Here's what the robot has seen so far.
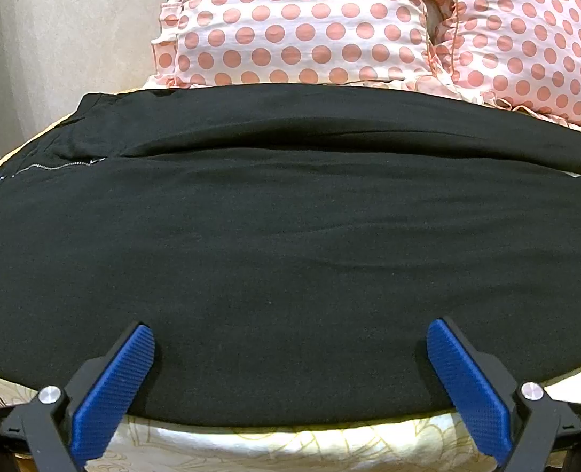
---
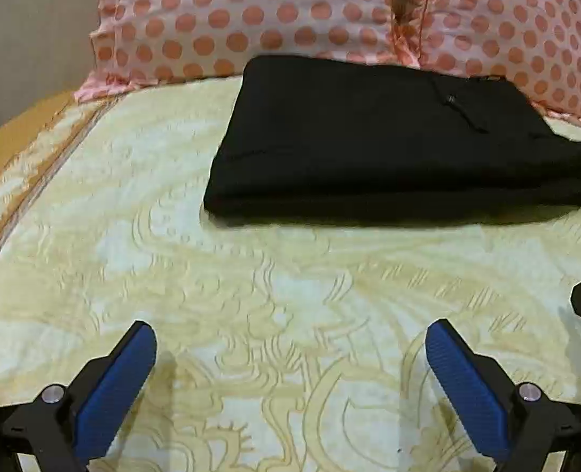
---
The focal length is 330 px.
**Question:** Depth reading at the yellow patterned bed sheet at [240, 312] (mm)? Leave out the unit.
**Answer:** 134

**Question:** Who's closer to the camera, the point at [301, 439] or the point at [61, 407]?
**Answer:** point at [61, 407]

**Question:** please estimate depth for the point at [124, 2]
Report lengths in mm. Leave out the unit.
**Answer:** 337

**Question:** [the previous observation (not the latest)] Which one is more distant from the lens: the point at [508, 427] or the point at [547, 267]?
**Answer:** point at [547, 267]

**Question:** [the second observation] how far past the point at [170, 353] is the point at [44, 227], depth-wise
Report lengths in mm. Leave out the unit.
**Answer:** 53

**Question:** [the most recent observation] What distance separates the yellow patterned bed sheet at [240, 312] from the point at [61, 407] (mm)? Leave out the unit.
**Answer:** 85

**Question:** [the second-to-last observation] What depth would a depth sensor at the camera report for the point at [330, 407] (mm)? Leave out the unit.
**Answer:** 94

